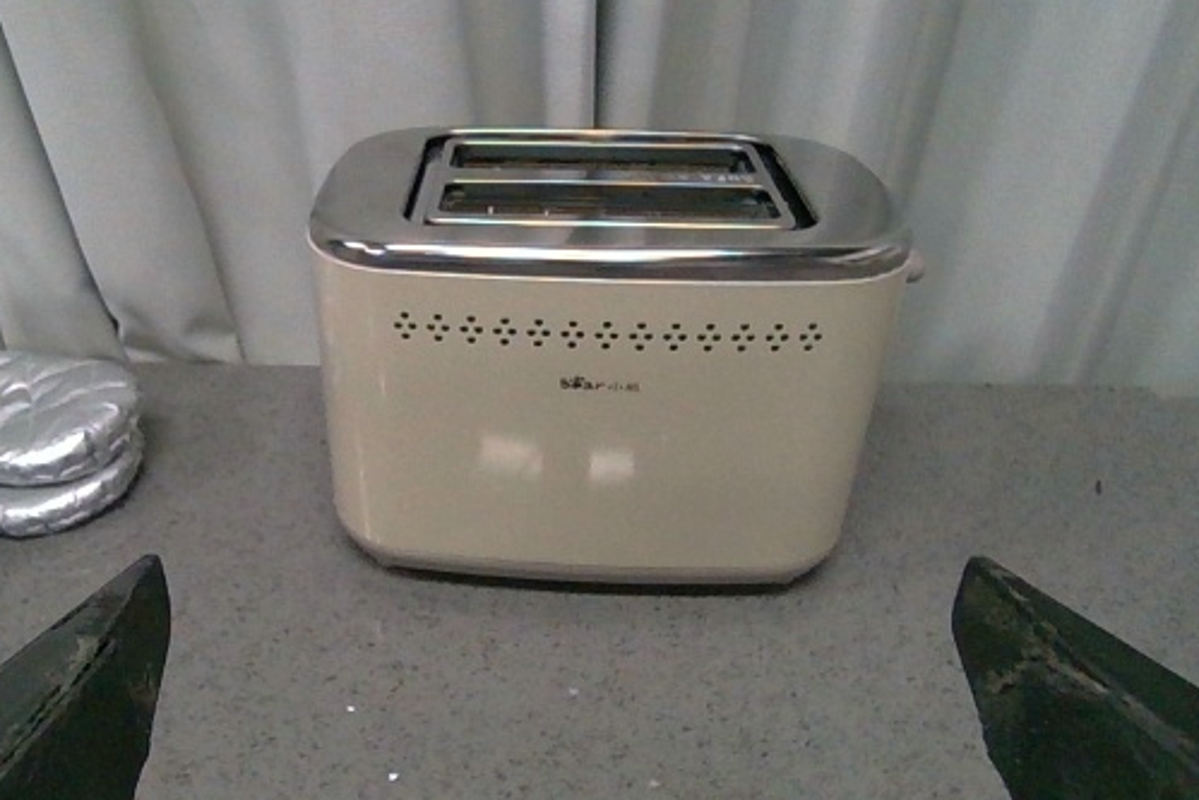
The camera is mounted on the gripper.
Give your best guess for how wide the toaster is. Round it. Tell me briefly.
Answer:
The physical width of the toaster comes out to 23 centimetres.
